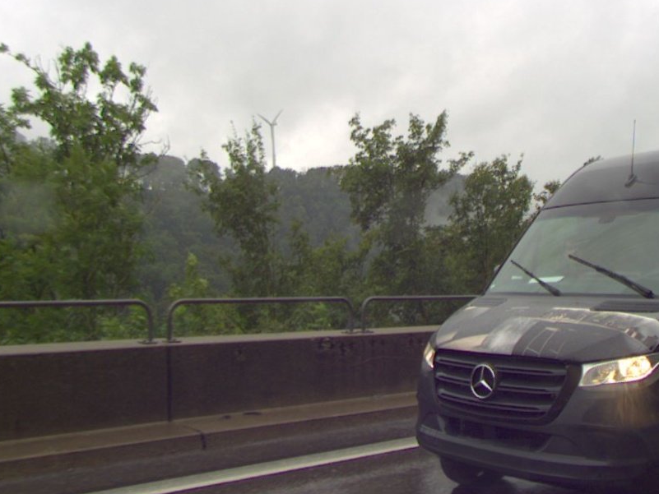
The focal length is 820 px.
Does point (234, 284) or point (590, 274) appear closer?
point (590, 274)

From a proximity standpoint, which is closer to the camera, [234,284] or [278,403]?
[278,403]

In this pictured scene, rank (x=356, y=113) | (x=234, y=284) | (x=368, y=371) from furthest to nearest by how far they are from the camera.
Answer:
(x=356, y=113) > (x=234, y=284) > (x=368, y=371)

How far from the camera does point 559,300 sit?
17.9 feet

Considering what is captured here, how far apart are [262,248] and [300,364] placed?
8.95m

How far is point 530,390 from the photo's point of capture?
5187 millimetres

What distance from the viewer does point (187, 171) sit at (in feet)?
56.1

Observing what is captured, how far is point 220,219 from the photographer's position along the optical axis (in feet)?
58.2

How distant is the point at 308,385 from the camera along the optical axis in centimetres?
869

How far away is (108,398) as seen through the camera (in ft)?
23.9

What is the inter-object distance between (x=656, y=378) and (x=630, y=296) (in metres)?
0.58

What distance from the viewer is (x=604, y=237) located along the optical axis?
7201 mm

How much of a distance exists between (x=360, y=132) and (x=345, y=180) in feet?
3.68

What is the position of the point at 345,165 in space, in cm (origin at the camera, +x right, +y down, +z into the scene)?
(39, -186, 1961)

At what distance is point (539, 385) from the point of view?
4.99 meters

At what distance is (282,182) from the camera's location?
56.7ft

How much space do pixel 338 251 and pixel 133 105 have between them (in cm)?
781

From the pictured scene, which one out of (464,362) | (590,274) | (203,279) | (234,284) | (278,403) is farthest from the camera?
(234,284)

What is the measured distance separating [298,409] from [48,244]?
8.04m

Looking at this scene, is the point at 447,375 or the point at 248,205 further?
the point at 248,205

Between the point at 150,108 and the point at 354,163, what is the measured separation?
6272 mm

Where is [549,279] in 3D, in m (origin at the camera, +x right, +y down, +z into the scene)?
(1.77, 0.25, 6.48)

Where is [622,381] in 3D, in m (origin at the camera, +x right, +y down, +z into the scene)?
(1.76, 0.78, 4.81)
